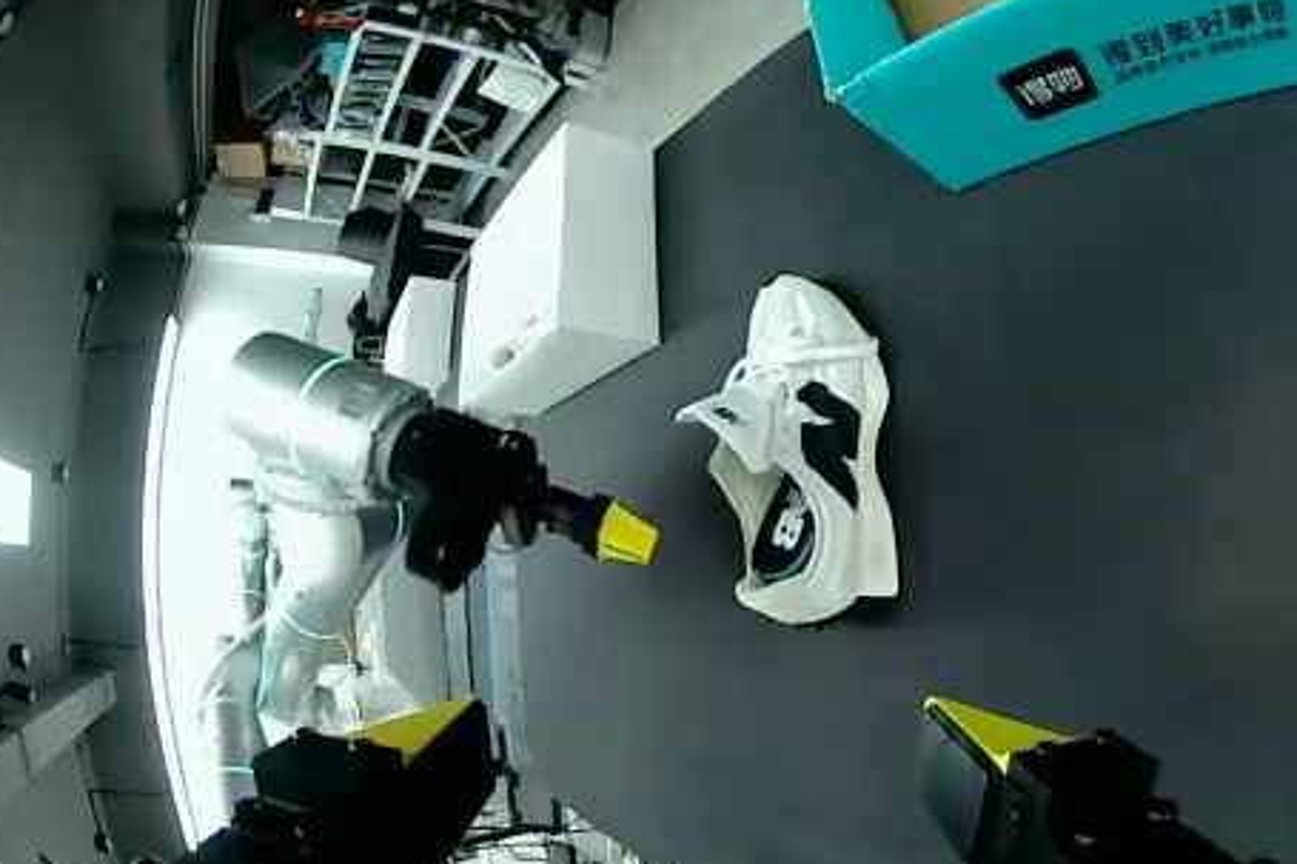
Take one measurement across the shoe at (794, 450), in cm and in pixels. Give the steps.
True size ≈ 13.9 cm
Edge pixels: (714, 478), (881, 422)
Size in pixels = √((881 − 714)² + (478 − 422)²) = 176 px
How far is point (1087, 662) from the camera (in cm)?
32.4
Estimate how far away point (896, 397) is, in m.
0.454
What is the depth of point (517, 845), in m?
2.268
